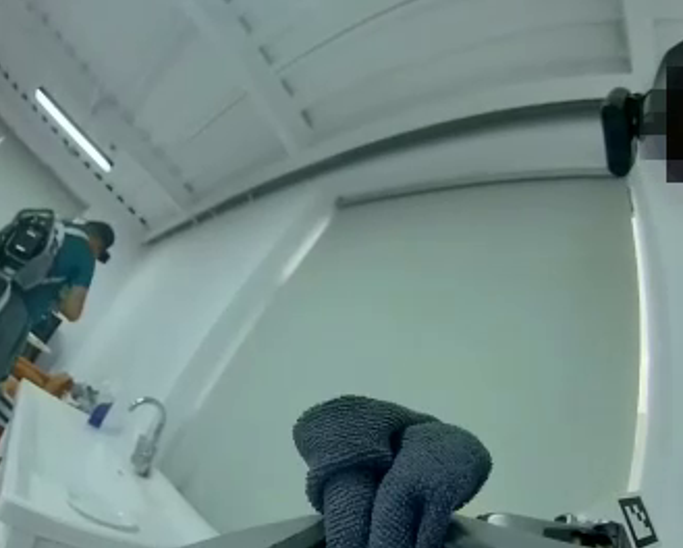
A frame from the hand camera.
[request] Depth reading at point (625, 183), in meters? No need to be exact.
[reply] 1.2m
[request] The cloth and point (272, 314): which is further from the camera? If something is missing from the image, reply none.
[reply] Point (272, 314)
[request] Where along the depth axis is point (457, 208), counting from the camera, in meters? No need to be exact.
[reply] 1.6m
